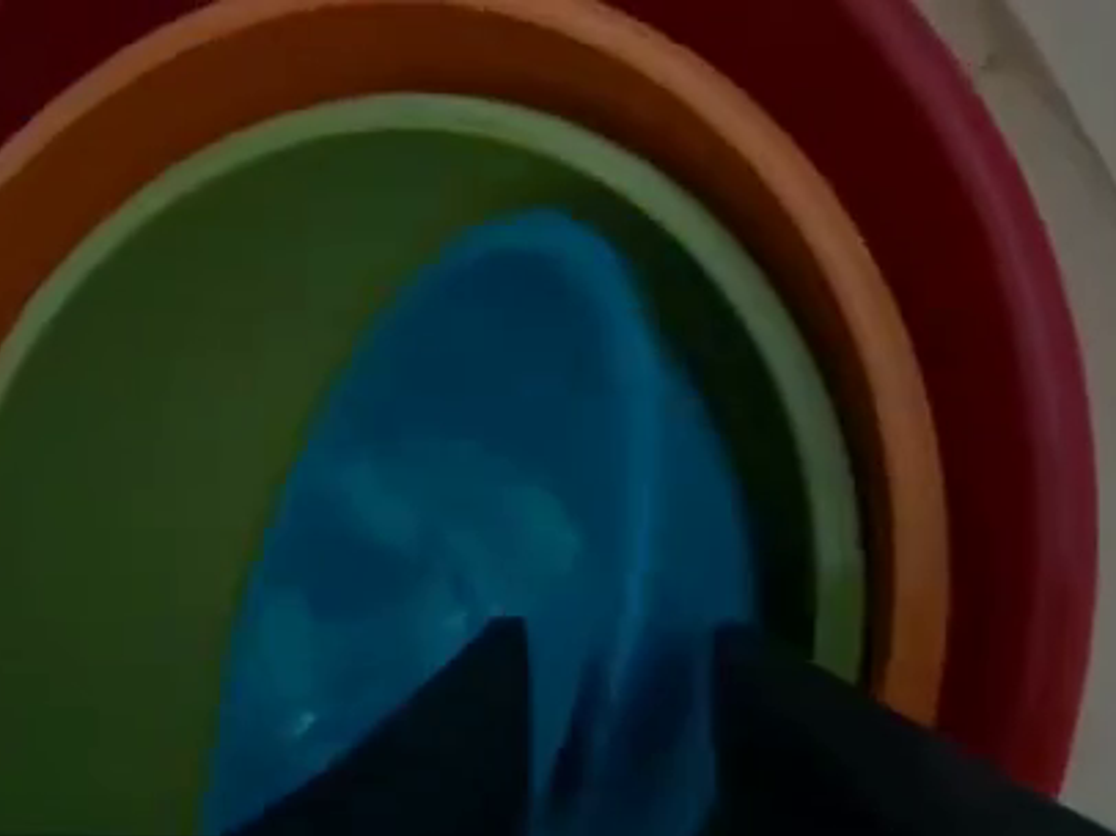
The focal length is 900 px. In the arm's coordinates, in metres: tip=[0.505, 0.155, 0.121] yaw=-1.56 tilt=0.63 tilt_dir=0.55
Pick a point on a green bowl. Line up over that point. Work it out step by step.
Green bowl: pixel (177, 347)
Going straight down, the gripper lands at: (747, 653)
Gap right in the picture ≈ -0.099 m
Gap up in the picture ≈ 0.060 m
Picture right, in the arm's axes = (cos(yaw), sin(yaw)) = (cos(-1.56), sin(-1.56)) = (0.011, -1.000)
Picture up, in the arm's axes = (-sin(yaw), cos(yaw)) = (1.000, 0.011)
Move = gap right × picture right + gap up × picture up = -0.099 × (0.011, -1.000) + 0.060 × (1.000, 0.011) = (0.059, 0.100) m
New position = tip + move = (0.505, 0.155) + (0.059, 0.100) = (0.564, 0.255) m
Length of the move = √(0.059² + 0.100²) = 0.116 m
Lined up before moving (within 0.02 m)? 0.116 ≥ 0.02, so no
